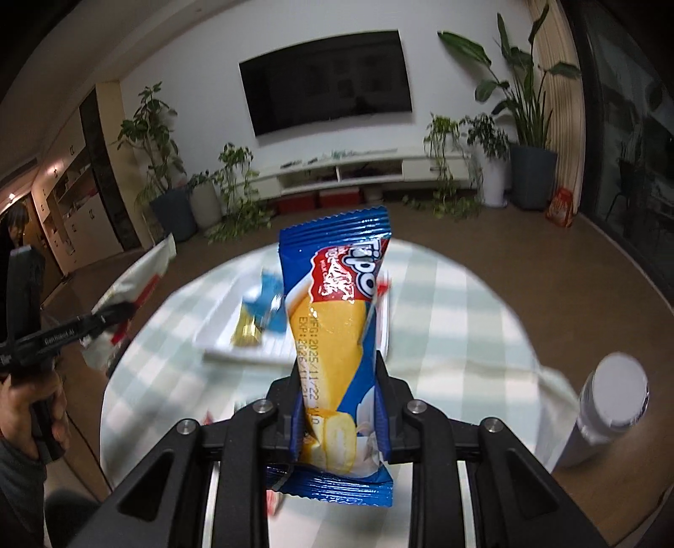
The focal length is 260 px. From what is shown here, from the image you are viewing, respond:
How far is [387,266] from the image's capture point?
45.2 centimetres

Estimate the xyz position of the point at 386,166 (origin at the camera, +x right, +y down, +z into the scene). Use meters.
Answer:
(0.390, -1.004, 1.890)

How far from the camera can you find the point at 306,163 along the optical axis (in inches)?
74.89

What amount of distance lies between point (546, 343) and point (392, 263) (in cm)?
83.6

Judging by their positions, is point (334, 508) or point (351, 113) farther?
point (351, 113)

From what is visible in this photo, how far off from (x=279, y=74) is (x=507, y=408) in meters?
2.254

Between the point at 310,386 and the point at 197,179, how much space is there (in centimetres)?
243.1

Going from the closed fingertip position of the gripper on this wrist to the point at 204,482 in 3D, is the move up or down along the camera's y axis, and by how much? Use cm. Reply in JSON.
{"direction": "down", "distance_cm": 2.4}

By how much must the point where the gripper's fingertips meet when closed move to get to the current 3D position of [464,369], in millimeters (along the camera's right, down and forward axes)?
(144, 53, 133)

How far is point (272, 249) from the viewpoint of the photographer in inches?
24.13

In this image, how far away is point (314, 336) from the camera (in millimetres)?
103

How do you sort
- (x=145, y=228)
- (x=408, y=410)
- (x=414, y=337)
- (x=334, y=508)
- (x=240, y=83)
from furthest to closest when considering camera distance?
(x=145, y=228) → (x=240, y=83) → (x=414, y=337) → (x=334, y=508) → (x=408, y=410)

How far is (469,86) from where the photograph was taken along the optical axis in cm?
138.2

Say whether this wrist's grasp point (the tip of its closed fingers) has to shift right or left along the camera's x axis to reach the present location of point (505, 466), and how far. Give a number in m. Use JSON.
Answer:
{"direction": "right", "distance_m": 0.046}

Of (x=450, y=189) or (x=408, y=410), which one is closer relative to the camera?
(x=408, y=410)

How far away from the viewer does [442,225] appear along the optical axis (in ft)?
5.256

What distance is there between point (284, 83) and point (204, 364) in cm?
207.2

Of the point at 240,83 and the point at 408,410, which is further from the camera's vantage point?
the point at 240,83

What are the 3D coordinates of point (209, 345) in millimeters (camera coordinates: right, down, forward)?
(-190, 80, 346)

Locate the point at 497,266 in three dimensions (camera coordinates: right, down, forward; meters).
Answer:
(0.852, -0.131, 1.186)

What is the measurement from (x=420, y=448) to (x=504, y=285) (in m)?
1.280

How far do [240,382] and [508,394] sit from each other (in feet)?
1.053

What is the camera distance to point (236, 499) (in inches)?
1.67

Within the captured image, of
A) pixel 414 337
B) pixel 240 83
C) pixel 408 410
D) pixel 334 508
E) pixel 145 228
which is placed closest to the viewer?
pixel 408 410

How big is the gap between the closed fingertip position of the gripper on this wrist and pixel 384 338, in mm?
183

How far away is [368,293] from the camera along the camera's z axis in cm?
10.9

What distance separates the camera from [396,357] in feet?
0.974
